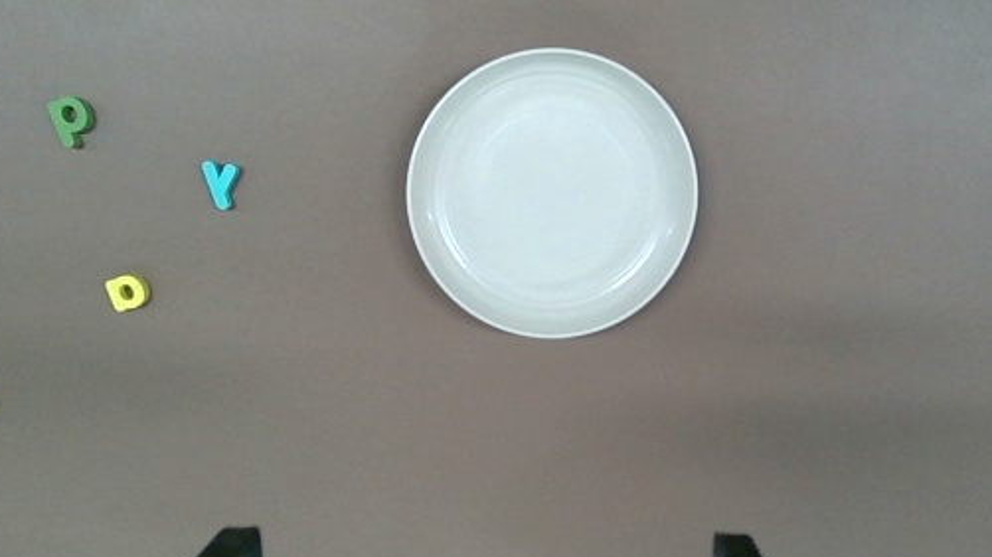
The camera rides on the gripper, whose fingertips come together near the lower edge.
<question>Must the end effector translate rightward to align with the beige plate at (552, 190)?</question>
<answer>Yes.</answer>
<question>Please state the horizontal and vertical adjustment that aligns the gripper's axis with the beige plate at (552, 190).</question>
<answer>2.0 cm right / 7.3 cm up.</answer>
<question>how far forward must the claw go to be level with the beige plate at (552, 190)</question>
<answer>~38.6 cm.</answer>
